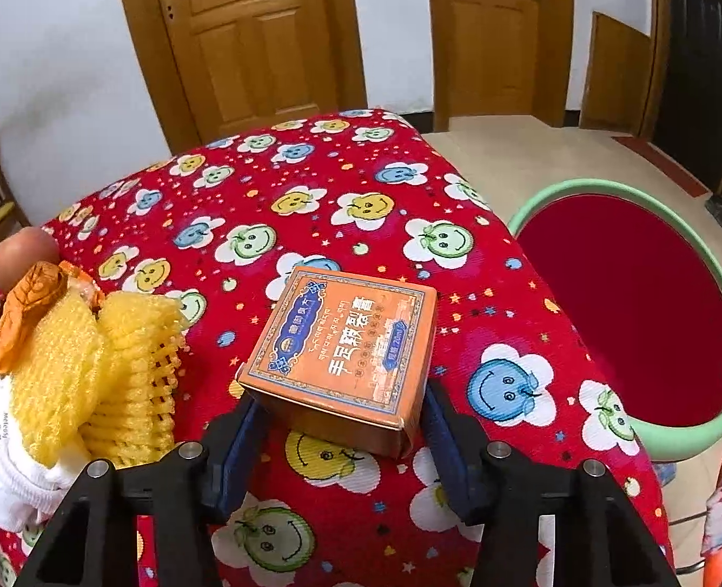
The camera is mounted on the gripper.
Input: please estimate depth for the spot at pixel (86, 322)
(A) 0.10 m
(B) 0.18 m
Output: (A) 0.10 m
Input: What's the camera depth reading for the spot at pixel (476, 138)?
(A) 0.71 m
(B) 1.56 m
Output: (B) 1.56 m
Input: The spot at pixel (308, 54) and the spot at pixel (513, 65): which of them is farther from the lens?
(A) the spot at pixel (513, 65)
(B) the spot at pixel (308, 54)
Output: (A) the spot at pixel (513, 65)
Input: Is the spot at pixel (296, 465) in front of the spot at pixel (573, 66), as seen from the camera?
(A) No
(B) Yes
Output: (B) Yes
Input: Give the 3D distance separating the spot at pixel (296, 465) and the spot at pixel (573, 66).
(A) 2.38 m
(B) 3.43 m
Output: (A) 2.38 m
